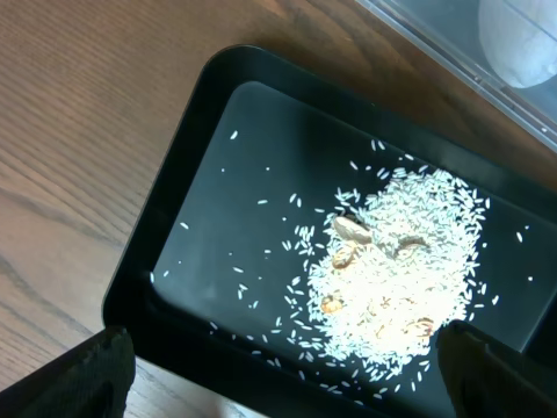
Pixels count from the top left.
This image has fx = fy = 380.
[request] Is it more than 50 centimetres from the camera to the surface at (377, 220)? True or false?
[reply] false
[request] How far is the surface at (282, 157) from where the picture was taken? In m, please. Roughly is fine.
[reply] 0.24
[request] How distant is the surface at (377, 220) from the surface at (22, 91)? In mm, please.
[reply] 247
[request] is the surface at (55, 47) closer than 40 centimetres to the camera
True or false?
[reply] true
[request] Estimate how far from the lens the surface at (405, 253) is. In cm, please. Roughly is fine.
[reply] 24
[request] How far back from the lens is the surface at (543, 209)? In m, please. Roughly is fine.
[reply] 0.23
